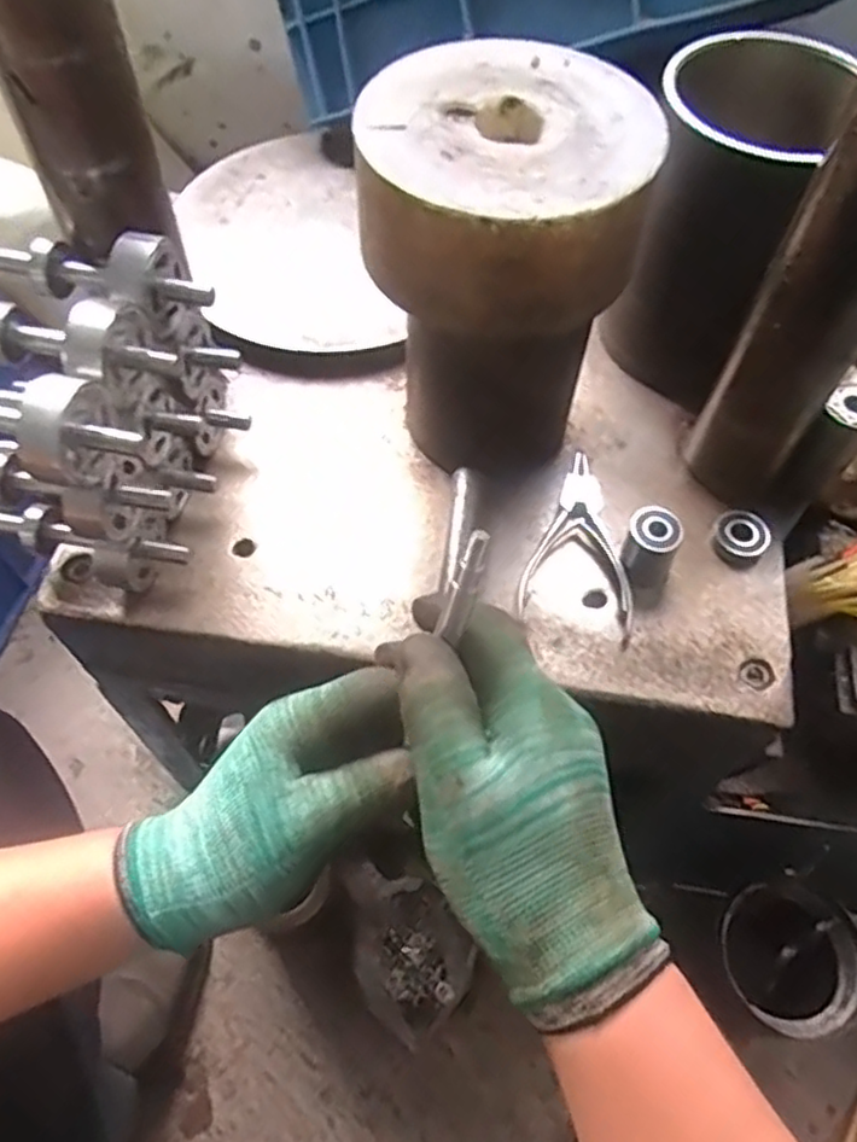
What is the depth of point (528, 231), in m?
0.397
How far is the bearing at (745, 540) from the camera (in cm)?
51.2
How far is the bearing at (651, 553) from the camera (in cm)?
49.0
